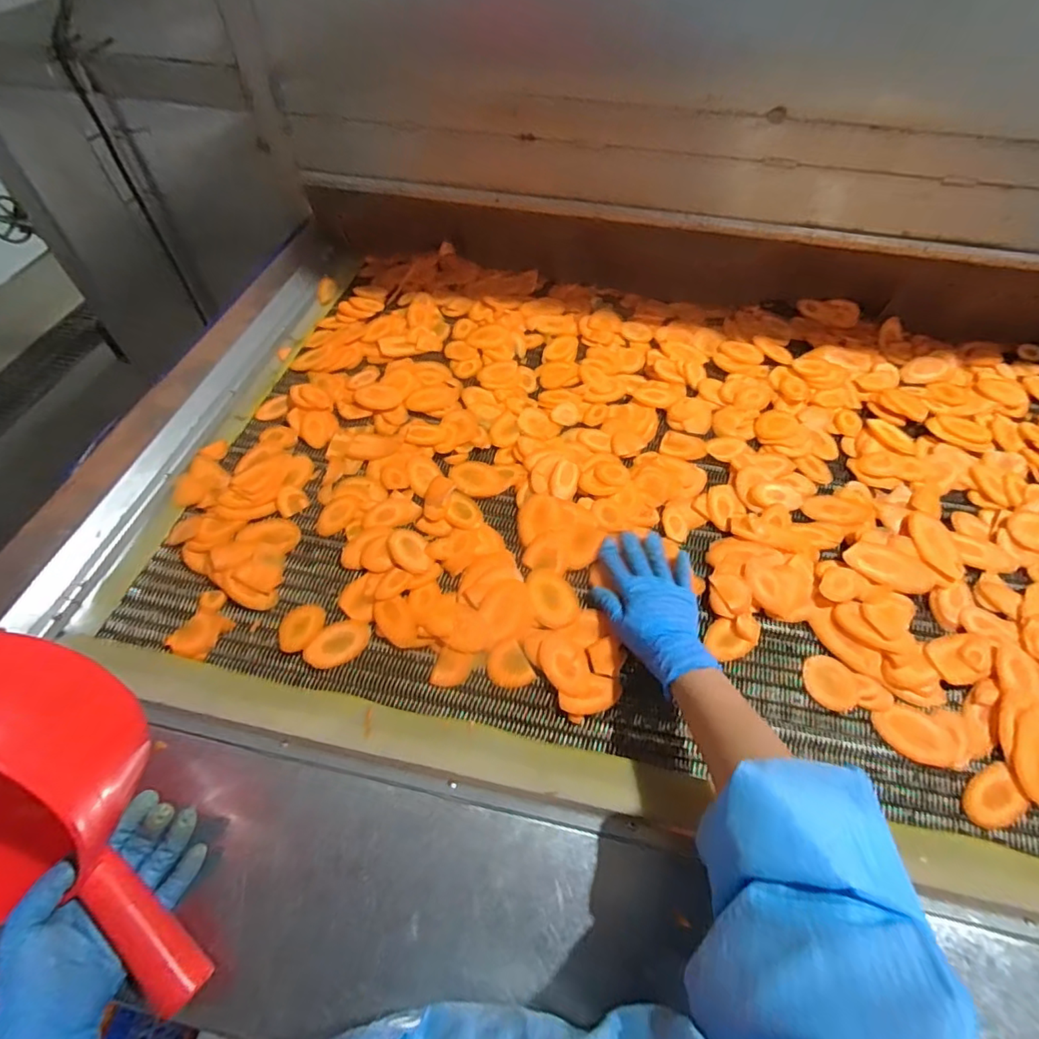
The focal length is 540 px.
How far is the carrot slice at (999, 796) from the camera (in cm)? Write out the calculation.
Edge pixels: (975, 774), (1009, 827)
Real size ≈ 6.1 cm
Size in the image = √((1009 - 975)² + (827 - 774)²) = 63 px
Depth = focal length · real size / size in the image = 540 · 6.1 / 63 = 52.3 cm
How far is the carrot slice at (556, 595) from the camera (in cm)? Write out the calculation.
Edge pixels: (549, 570), (549, 629)
Real size ≈ 6.8 cm
Size in the image = 629 - 570 = 59 px
Depth = focal length · real size / size in the image = 540 · 6.8 / 59 = 62.2 cm
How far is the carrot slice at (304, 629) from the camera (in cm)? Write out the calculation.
Edge pixels: (317, 605), (281, 651)
Real size ≈ 6.5 cm
Size in the image = √((317 - 281)² + (651 - 605)²) = 58 px
Depth = focal length · real size / size in the image = 540 · 6.5 / 58 = 60.5 cm
